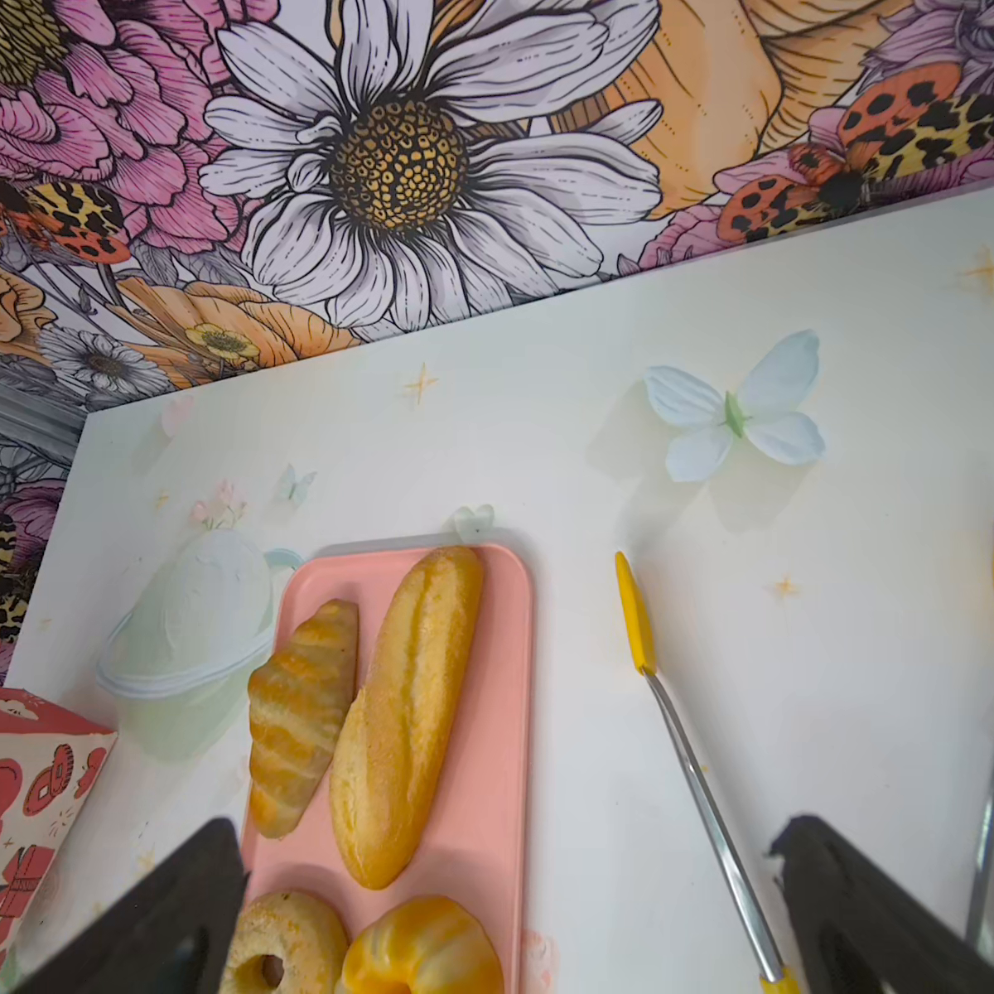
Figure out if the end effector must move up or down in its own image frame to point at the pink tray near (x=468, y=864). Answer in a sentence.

The gripper, to aim squarely at the pink tray, must move in the image down.

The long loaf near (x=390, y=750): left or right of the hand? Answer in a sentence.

Relative to my fingers, the long loaf near (x=390, y=750) is on my left.

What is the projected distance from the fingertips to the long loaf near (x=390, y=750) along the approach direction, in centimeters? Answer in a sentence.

The approach-axis offset between the TCP and the long loaf near (x=390, y=750) is 17.6 cm.

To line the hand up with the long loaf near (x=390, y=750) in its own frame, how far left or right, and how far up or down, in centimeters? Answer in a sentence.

It's 7.4 cm left and 17.5 cm down in the gripper's frame.

